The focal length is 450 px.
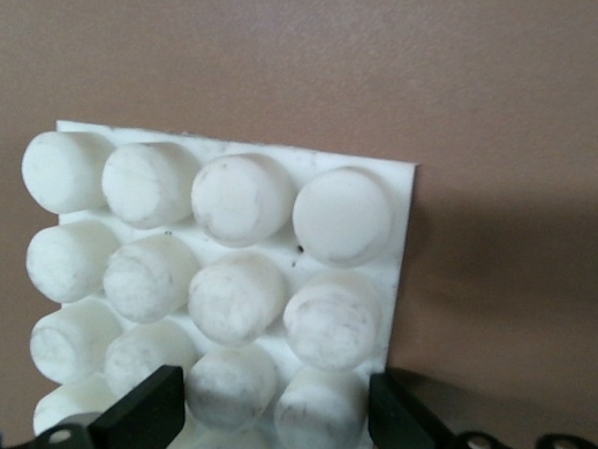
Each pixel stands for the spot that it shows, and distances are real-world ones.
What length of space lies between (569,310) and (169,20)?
0.504 ft

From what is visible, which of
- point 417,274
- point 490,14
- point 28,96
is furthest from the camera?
point 28,96

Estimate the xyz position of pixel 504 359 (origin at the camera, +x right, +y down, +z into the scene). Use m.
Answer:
(0.063, 0.042, 0.136)

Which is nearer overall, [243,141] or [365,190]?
[365,190]

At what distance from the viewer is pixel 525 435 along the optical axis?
13.9 centimetres

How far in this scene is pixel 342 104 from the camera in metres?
0.136

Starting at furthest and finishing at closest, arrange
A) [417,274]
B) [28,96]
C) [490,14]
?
[28,96], [417,274], [490,14]

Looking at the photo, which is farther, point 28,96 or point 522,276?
point 28,96

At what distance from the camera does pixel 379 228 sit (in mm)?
121

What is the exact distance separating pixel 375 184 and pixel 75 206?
0.100 meters

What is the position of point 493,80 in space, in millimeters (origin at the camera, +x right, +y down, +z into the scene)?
(54, -40, 121)

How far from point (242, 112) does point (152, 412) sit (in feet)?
0.313

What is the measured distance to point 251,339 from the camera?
0.142 meters

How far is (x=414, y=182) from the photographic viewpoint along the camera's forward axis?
13.4 centimetres

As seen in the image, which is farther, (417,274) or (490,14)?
(417,274)

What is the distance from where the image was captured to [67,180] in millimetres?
144

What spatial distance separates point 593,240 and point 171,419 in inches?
5.46

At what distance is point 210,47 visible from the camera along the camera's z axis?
144 mm

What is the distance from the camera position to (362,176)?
4.84 inches

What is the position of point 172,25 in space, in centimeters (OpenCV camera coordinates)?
(-4.2, -6.6, 14.7)

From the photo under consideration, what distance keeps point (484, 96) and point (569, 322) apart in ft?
0.231

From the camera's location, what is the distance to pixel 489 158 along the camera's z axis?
12.6cm

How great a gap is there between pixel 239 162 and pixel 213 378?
0.230ft
